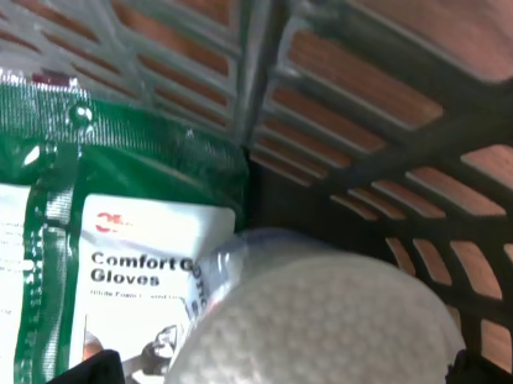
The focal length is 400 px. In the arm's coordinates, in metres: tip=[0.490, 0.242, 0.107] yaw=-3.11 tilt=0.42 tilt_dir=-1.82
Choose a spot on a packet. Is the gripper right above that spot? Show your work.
Packet: at (66, 183)
Spot straight below the gripper: (282, 362)
Gap right in the picture ≈ -0.078 m
Gap up in the picture ≈ 0.044 m
Picture right, in the arm's axes = (cos(yaw), sin(yaw)) = (cos(-3.11), sin(-3.11)) = (-1.000, -0.032)
Picture up, in the arm's axes = (-sin(yaw), cos(yaw)) = (0.032, -1.000)
Move = gap right × picture right + gap up × picture up = -0.078 × (-1.000, -0.032) + 0.044 × (0.032, -1.000) = (0.079, -0.042) m
New position = tip + move = (0.490, 0.242) + (0.079, -0.042) = (0.569, 0.200) m
Length of the move = √(0.079² + (-0.042)²) = 0.089 m
Lined up (within 0.02 m)? 0.089 ≥ 0.02, so no
